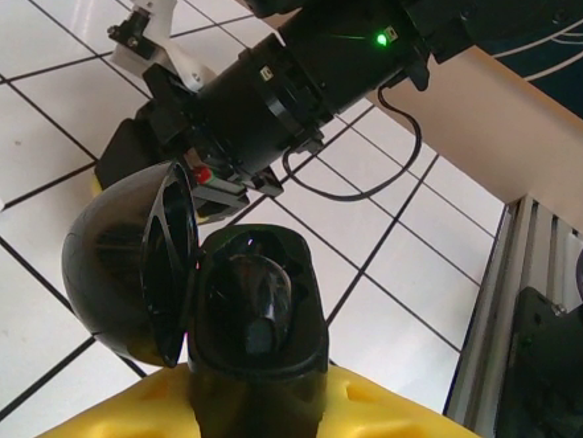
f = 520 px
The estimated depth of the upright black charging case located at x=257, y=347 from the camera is 7 centimetres.
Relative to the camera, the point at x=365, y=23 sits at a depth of 25 centimetres.
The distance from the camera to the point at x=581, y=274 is 41 centimetres.
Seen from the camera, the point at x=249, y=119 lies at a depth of 26 centimetres.
